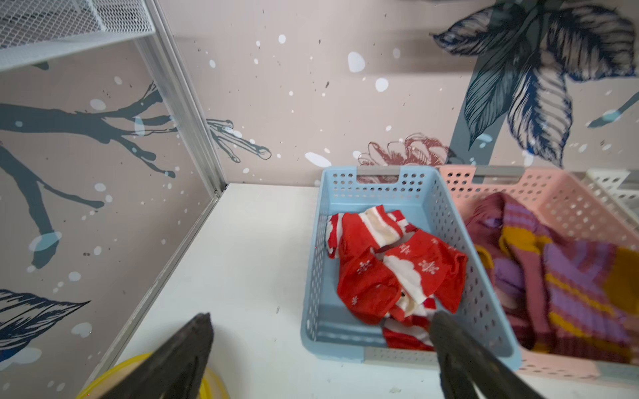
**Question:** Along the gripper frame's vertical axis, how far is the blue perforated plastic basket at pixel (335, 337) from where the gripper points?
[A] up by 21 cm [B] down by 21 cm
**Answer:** B

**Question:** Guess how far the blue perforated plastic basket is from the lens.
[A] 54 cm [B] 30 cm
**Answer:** B

